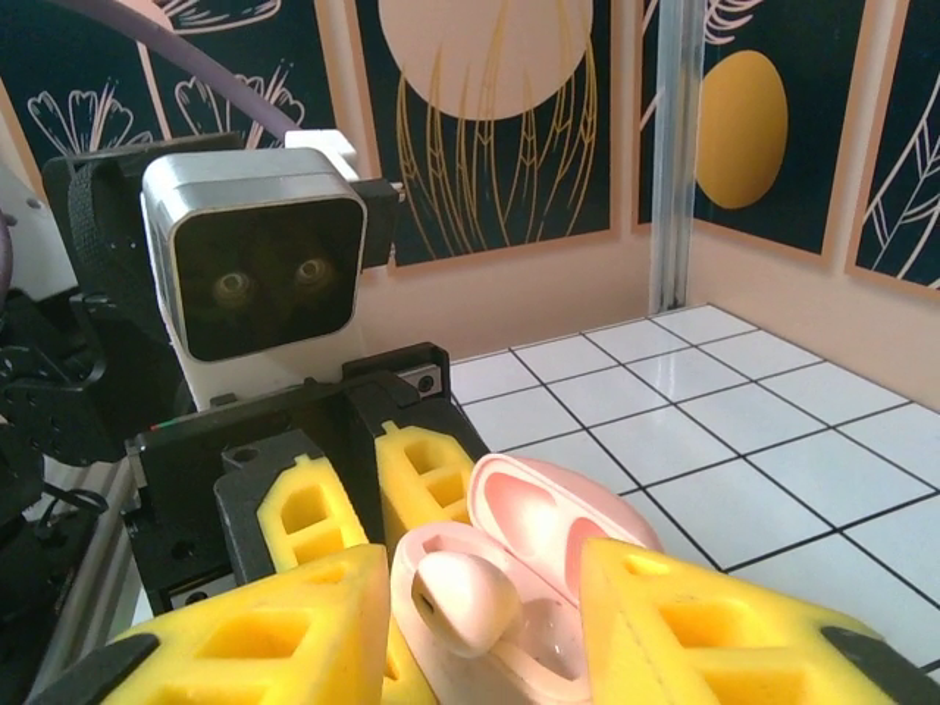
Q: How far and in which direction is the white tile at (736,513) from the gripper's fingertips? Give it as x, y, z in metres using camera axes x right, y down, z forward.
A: [0.205, 0.085, 0.353]
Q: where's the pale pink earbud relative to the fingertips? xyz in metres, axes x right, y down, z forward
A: [-0.003, 0.003, -0.002]
